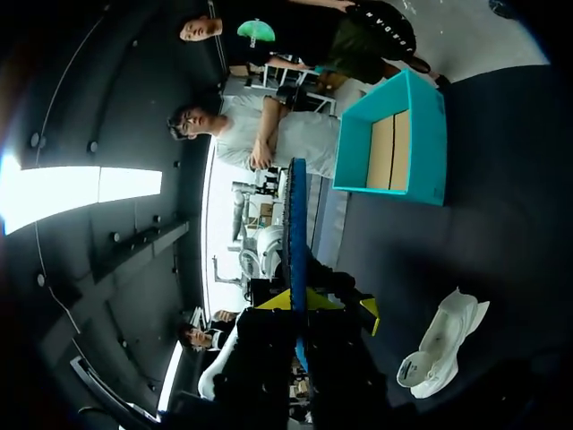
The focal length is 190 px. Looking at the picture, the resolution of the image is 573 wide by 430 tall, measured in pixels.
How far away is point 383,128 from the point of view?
568 millimetres

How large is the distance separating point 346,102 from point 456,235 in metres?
3.08

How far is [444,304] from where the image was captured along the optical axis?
0.22m

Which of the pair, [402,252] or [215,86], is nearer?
[402,252]

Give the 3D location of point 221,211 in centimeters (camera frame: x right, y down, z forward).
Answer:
(-199.8, -21.9, 446.3)

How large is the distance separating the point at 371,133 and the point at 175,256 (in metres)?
5.40

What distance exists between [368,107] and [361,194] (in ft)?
1.13

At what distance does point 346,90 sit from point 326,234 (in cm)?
289.3

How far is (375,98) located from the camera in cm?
44.3

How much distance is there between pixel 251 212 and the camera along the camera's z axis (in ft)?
14.68

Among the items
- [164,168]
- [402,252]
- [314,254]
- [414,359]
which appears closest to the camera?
[414,359]

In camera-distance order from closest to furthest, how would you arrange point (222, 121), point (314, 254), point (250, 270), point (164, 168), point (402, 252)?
point (402, 252)
point (222, 121)
point (314, 254)
point (250, 270)
point (164, 168)

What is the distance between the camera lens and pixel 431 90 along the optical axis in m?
0.28

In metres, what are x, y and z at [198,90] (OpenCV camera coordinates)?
(-2.707, -3.450, 3.535)

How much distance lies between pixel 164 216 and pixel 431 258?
15.414 feet

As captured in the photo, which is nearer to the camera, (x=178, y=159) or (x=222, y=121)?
(x=222, y=121)

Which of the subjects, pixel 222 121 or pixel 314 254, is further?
pixel 314 254

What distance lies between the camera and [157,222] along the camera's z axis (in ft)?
10.46

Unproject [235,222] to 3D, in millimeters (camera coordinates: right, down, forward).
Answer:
(-557, 18, 1531)

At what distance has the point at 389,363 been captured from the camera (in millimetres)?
402

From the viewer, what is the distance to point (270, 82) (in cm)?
375.8

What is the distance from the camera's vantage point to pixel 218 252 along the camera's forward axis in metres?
4.61

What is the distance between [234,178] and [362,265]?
14.231 feet
